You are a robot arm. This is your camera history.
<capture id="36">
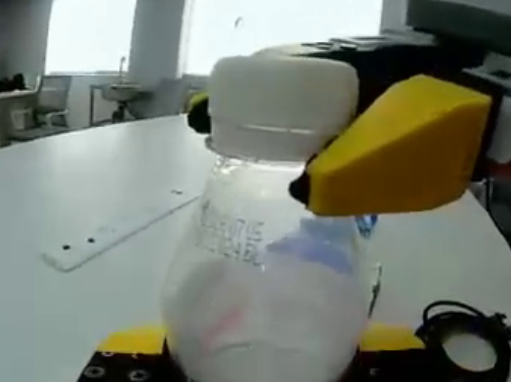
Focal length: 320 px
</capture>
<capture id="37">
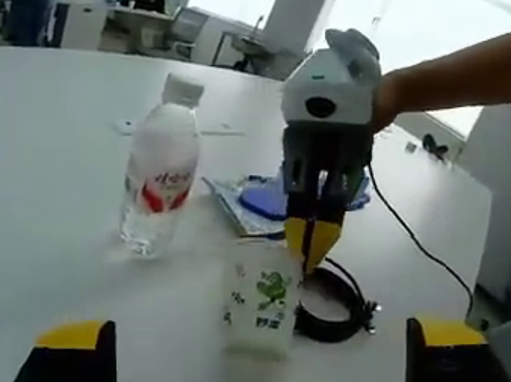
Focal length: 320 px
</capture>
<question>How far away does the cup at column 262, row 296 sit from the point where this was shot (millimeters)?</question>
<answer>219</answer>
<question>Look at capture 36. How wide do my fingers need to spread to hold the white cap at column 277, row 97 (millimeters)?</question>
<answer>30</answer>
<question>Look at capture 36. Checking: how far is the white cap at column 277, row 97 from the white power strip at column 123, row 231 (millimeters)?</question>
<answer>366</answer>
